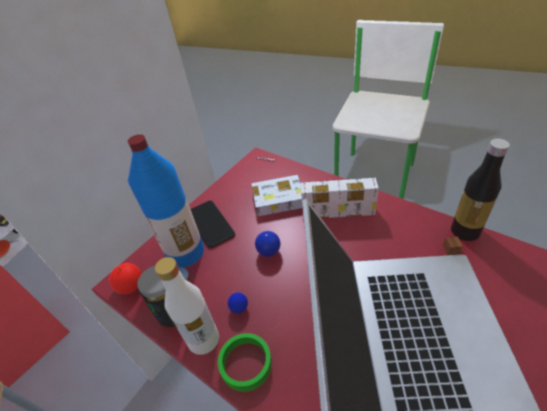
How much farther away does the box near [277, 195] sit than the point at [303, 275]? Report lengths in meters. Depth difference is 0.13 m.
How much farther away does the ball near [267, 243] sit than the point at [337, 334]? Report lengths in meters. Depth difference is 0.26 m.
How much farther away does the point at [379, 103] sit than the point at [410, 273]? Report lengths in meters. Depth difference is 1.31 m.
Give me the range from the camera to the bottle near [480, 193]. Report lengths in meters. Estimated at 0.69 m.
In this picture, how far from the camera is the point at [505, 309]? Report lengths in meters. It's 0.67 m away.
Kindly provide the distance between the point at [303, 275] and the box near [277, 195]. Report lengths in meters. My estimate is 0.22 m.
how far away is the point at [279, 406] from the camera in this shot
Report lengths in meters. Its depth is about 0.59 m.
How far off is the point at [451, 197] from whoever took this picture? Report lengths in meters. The camera is 2.10 m from the point at [451, 197].
